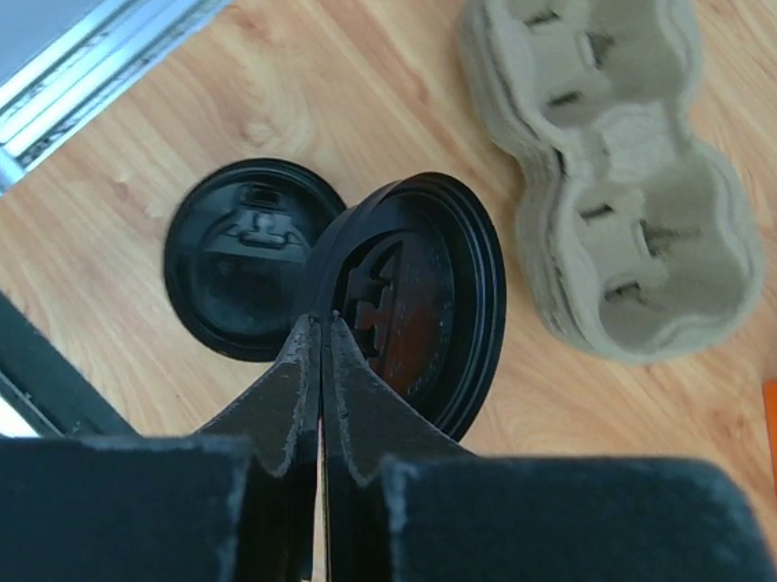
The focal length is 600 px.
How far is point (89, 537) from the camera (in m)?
0.031
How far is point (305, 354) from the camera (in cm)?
11.2
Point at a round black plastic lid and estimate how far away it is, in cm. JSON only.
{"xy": [254, 214], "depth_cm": 27.4}
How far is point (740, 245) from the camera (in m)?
0.294
